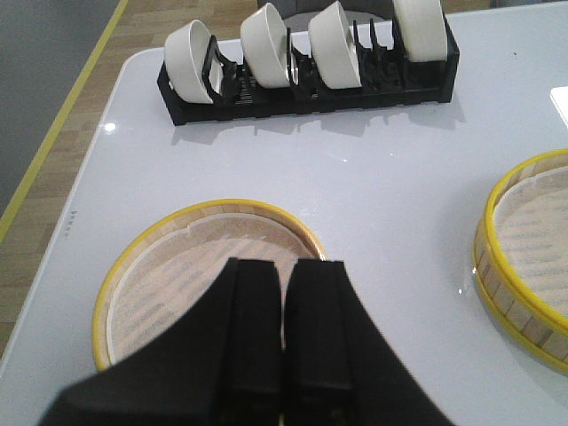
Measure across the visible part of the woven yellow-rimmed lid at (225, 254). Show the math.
True size ≈ 20.7 cm
Edge pixels: (95, 308), (301, 223)
Size in pixels = √((301 - 95)² + (308 - 223)²) = 223 px
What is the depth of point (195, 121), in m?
0.653
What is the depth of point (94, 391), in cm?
6.3
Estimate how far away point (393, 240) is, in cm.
48.0
